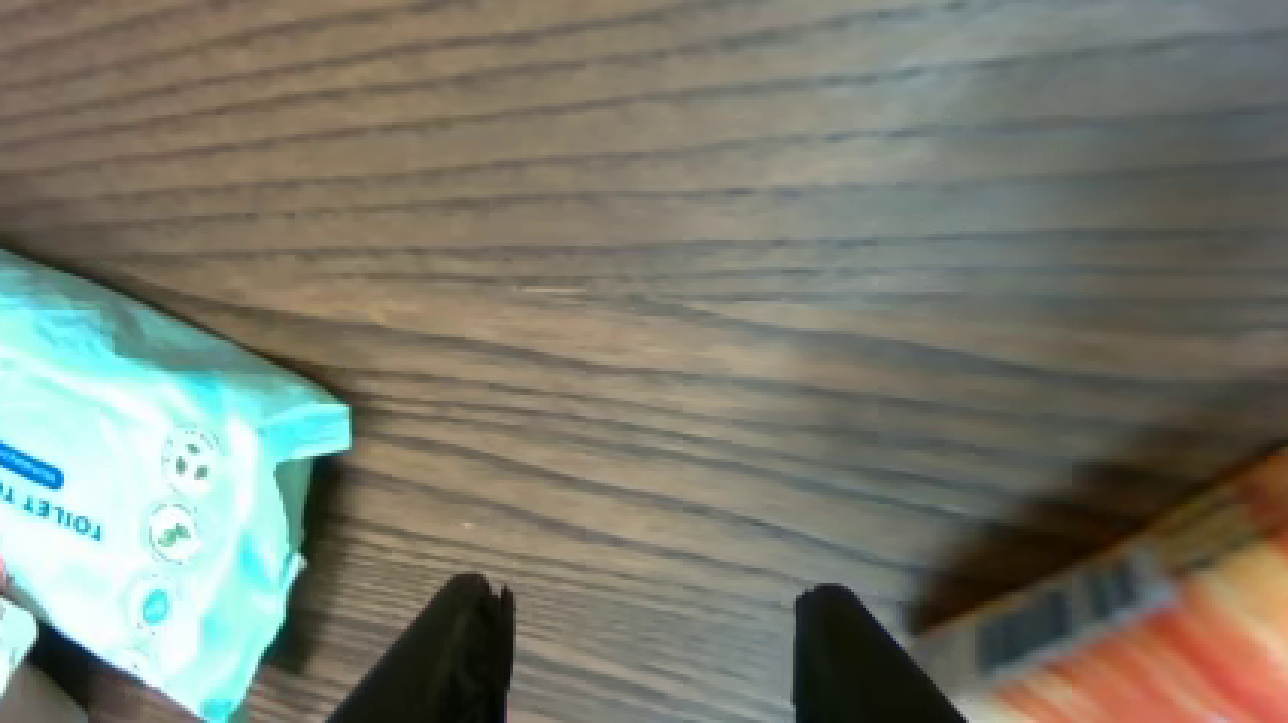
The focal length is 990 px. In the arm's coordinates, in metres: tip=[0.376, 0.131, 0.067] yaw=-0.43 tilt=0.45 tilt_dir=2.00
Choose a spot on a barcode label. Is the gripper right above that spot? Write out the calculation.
Barcode label: at (1113, 590)
Going straight down, the gripper lands at: (829, 421)
Error right in the image ~ 0.044 m
Error up in the image ~ -0.015 m
Image right, in the arm's axes = (cos(yaw), sin(yaw)) = (cos(-0.43), sin(-0.43)) = (0.909, -0.417)
Image up, in the arm's axes = (-sin(yaw), cos(yaw)) = (0.417, 0.909)
Move = error right * image right + error up * image up = 0.044 * (0.909, -0.417) + (-0.015) * (0.417, 0.909) = (0.034, -0.032) m
New position = tip + move = (0.376, 0.131) + (0.034, -0.032) = (0.410, 0.099) m
Distance to move = sqrt(0.034**2 + (-0.032)**2) = 0.047 m
Lined up (within 0.02 m)? 0.047 >= 0.02, so no
